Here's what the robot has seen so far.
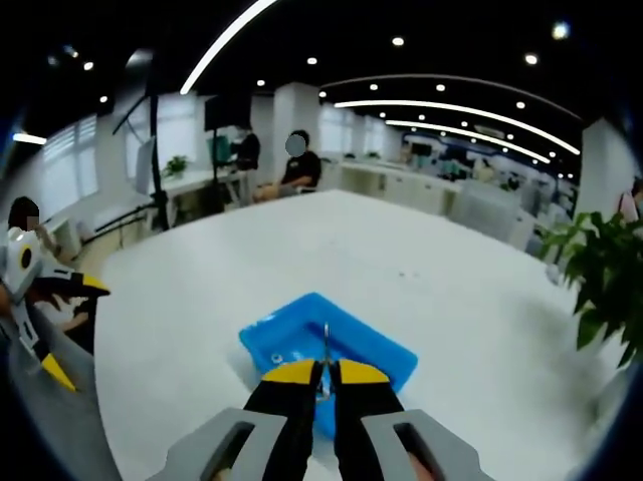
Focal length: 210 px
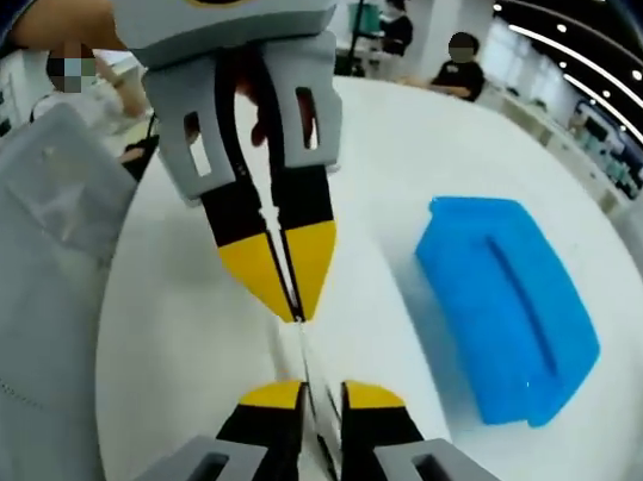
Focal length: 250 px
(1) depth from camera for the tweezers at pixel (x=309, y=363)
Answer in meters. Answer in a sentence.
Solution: The tweezers at pixel (x=309, y=363) appear at a camera distance of 0.14 meters.
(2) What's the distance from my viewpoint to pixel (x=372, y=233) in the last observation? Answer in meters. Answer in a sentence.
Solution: The distance between the lens and pixel (x=372, y=233) in the last observation is 0.21 meters.
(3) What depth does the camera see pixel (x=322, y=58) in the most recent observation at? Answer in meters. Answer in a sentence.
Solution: The range from the camera to pixel (x=322, y=58) in the most recent observation is 0.08 meters.
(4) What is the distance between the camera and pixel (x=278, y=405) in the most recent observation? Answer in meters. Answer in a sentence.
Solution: The camera is separated from pixel (x=278, y=405) in the most recent observation by 0.07 meters.
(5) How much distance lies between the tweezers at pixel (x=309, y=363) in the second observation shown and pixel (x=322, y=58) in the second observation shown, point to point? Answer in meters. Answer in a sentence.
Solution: The estimated distance from pixel (x=322, y=58) in the second observation shown to the tweezers at pixel (x=309, y=363) in the second observation shown is 0.16 meters.
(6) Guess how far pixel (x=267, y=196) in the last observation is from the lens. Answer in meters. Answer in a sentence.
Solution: In camera coordinates, pixel (x=267, y=196) in the last observation has a depth of 0.23 meters.
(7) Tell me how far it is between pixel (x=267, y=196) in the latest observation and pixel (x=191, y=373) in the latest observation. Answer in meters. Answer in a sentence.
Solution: Pixel (x=267, y=196) in the latest observation and pixel (x=191, y=373) in the latest observation sit about 0.16 meters from each other.
